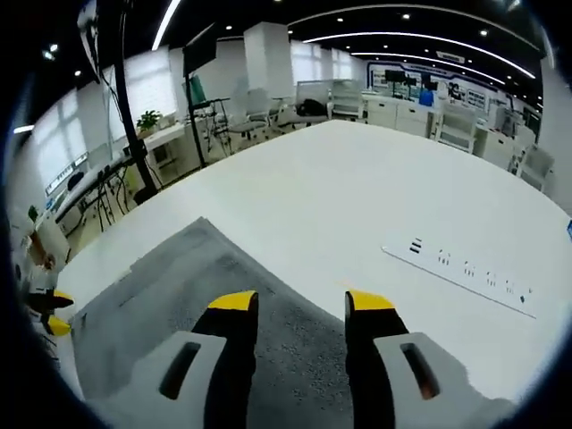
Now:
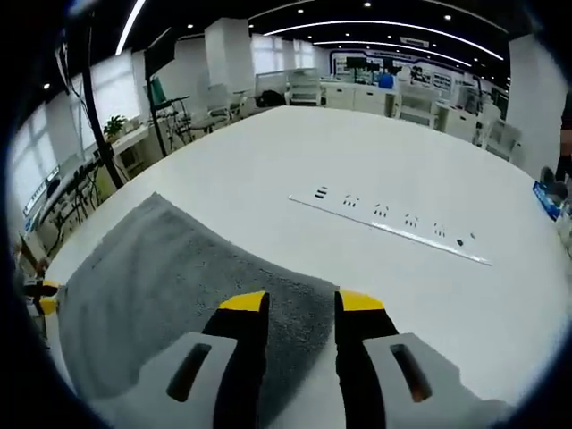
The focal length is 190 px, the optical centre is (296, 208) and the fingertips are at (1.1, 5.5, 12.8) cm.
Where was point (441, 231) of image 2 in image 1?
[493, 281]
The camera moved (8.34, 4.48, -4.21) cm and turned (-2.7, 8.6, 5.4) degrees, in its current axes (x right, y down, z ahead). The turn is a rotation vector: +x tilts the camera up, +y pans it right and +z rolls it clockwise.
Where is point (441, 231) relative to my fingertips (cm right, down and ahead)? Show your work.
Match in image 1: (493, 281)
Lens distortion: too large to triangulate
Depth ≈ 18.5 cm
Right of the camera ≈ 18.2 cm
Down from the camera ≈ 2.9 cm
Offset = (right, down, depth) - fingertips = (18.2, 2.9, 18.5) - (1.1, 5.5, 12.8) = (17.1, -2.6, 5.7) cm
Would the fingertips close on that exact spot? no
